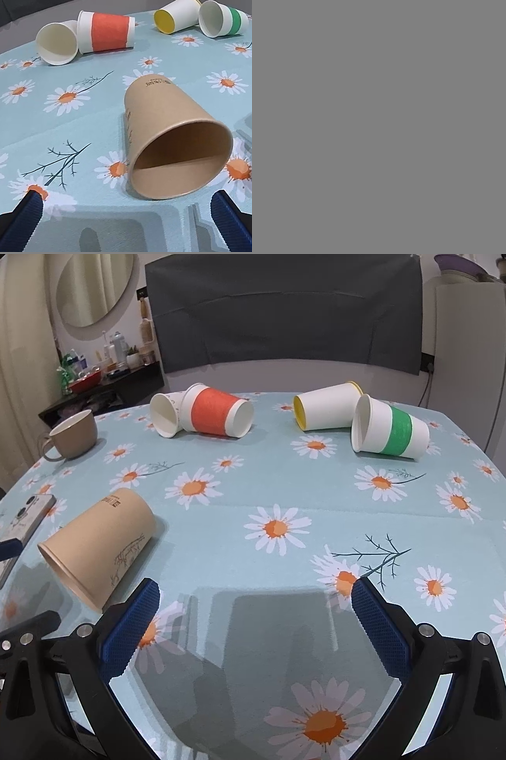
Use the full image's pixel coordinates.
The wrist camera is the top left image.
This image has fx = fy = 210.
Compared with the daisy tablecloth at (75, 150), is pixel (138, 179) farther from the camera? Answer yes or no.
no
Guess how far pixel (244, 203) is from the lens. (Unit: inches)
5.2
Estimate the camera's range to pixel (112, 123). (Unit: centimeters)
21.2
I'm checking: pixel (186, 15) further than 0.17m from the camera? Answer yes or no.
yes
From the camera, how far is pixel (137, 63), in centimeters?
30.0
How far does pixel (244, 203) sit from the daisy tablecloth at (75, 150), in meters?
0.153
